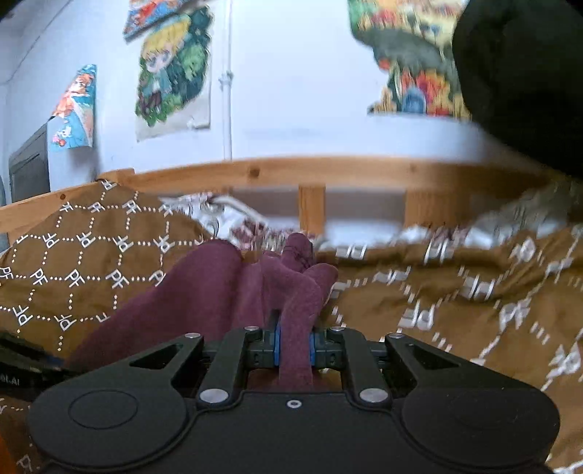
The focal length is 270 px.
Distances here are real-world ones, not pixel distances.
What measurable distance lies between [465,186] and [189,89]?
0.632 m

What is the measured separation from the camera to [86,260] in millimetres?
332

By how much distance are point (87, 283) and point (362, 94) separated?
22.75 inches

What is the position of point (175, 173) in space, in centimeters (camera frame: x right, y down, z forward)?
(-26.8, -17.3, 55.0)

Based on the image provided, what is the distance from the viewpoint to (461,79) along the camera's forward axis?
0.228 m

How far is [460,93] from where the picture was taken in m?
0.395

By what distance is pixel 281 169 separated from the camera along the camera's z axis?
0.482 m

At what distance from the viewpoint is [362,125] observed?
476mm

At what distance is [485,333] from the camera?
19.7 cm

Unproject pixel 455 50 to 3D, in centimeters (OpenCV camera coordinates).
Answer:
(18.8, -23.6, 21.3)

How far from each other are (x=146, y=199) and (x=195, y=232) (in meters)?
0.126

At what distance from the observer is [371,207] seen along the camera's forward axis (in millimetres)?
483

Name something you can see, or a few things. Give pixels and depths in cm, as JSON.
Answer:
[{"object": "patterned white-and-grey cloth", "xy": [219, 215], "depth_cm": 49.7}, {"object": "pale wall", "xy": [291, 109], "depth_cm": 50.4}, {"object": "wooden bed rail", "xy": [327, 171], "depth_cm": 46.0}]

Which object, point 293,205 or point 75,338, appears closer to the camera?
point 75,338

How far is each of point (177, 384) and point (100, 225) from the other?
44.5 centimetres

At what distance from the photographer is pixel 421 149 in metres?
0.454

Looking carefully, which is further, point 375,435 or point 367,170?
point 367,170

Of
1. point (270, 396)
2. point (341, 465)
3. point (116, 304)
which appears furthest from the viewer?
point (116, 304)
